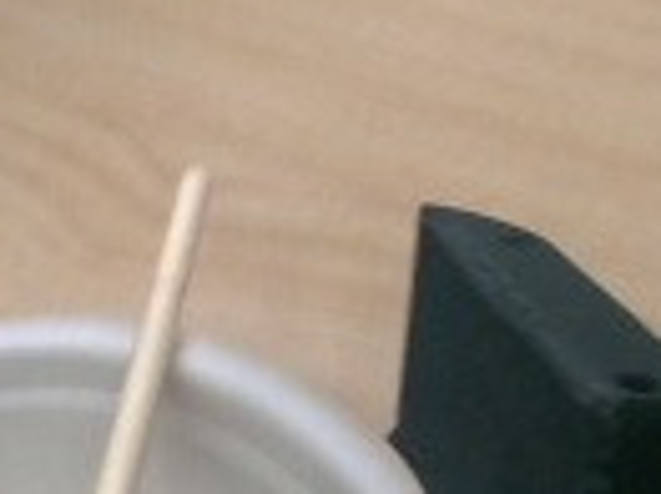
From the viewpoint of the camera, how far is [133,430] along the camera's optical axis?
0.520 ft

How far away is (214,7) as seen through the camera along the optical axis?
0.306 metres

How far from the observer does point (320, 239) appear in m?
0.251

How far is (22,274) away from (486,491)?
176mm

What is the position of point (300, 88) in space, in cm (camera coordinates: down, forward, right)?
(-4.0, 28.3, -0.9)

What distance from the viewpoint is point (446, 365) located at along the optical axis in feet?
0.325

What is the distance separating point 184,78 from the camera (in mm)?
289

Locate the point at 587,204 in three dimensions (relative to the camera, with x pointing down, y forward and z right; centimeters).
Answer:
(-0.9, 25.4, 5.4)

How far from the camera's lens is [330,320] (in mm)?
237

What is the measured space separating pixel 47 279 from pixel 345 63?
0.318 ft

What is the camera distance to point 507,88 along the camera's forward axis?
10.96 inches

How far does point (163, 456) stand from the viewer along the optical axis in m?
0.178

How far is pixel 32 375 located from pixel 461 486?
99 mm

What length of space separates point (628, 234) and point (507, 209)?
25mm

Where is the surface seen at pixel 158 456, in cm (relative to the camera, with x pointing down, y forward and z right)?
(3.4, 17.8, -2.8)

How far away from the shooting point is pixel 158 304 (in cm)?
17.4
